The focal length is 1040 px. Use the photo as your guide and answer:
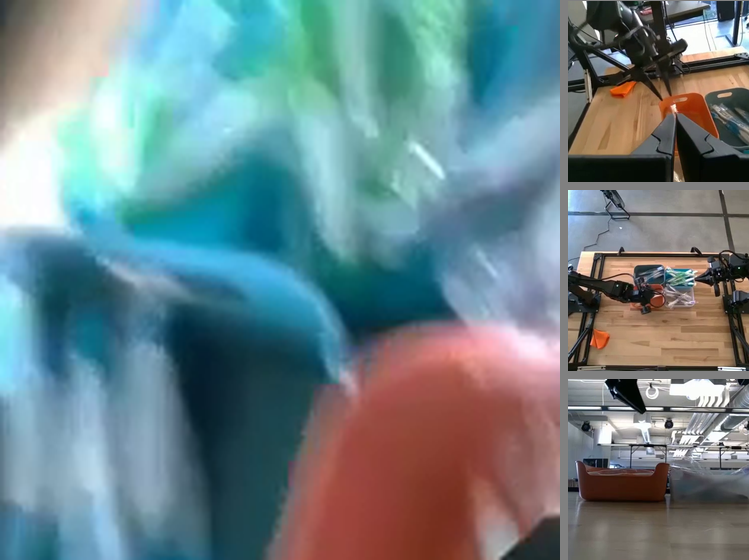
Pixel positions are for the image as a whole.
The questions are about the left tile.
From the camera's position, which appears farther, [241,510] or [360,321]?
[241,510]

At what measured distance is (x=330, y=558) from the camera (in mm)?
253

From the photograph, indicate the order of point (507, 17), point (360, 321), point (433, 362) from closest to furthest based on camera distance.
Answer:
point (433, 362) < point (360, 321) < point (507, 17)

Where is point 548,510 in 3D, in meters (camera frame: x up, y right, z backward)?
(-0.062, 0.071, -0.272)

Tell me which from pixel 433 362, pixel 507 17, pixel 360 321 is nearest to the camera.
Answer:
pixel 433 362

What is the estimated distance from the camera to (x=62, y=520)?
323 millimetres

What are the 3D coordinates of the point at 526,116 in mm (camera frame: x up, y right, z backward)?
(47, 70, -297)

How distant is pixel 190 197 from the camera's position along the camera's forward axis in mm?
344

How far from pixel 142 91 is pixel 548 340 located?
0.508 ft

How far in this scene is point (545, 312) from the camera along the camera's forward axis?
0.254 m

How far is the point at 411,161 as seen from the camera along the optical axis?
338mm

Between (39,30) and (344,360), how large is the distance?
0.934 feet

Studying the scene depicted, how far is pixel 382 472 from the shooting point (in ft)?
0.869

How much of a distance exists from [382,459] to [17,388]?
11.7 cm

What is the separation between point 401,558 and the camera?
10.81 inches

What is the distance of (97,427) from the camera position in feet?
1.071

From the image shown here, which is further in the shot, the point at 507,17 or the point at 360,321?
the point at 507,17

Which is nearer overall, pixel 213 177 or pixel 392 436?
pixel 392 436

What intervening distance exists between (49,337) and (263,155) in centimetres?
8.6

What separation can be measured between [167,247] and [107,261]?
0.82 inches

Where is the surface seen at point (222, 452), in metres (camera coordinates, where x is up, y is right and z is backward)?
(-0.057, -0.018, -0.354)

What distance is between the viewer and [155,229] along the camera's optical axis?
33.7 centimetres

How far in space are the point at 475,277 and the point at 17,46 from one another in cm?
29.4
